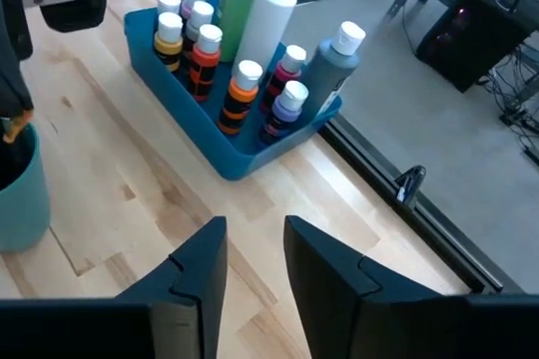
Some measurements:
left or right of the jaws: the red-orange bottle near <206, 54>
Left, that's it.
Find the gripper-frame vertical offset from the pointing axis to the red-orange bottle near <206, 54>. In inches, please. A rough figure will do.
It's 2 inches up in the gripper's frame.
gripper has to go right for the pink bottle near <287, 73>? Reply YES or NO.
YES
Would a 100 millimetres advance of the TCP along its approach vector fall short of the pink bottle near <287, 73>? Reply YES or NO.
YES
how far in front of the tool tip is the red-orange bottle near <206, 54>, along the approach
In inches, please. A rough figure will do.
I'd say 12 inches.
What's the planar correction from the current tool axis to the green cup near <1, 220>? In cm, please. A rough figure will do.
It's 17 centimetres to the left and 5 centimetres down in the gripper's frame.
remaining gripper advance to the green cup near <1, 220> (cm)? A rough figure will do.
I'd say 10 centimetres.
